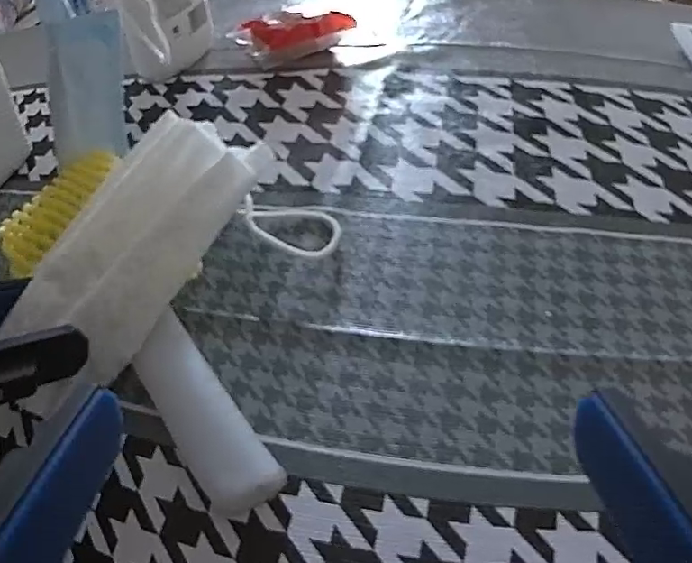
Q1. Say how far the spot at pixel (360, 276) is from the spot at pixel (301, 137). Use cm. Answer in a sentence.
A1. A straight line from the spot at pixel (360, 276) to the spot at pixel (301, 137) would be 10.3 cm long.

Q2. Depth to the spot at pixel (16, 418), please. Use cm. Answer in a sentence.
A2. The z-distance from the camera to the spot at pixel (16, 418) is 17.4 cm.

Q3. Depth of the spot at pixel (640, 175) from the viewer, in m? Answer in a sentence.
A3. Relative to the camera, the spot at pixel (640, 175) sits at a depth of 0.226 m.

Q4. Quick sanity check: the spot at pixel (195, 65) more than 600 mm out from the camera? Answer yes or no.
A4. No.

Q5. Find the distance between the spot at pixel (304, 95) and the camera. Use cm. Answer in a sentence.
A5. The camera sees the spot at pixel (304, 95) at a depth of 30.4 cm.

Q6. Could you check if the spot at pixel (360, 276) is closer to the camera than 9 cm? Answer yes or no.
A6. No.

